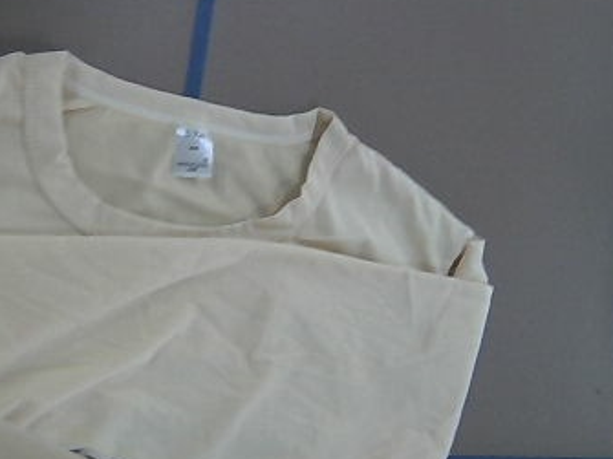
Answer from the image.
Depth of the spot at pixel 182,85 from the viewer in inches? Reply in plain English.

Roughly 17 in.

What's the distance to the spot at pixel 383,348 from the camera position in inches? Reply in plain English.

It's roughly 20 in from the lens.

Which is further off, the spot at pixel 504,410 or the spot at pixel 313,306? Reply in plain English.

Farther: the spot at pixel 504,410

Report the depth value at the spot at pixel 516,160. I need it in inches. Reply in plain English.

Its depth is about 23 in.

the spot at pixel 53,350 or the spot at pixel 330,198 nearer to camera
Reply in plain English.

That's the spot at pixel 53,350.

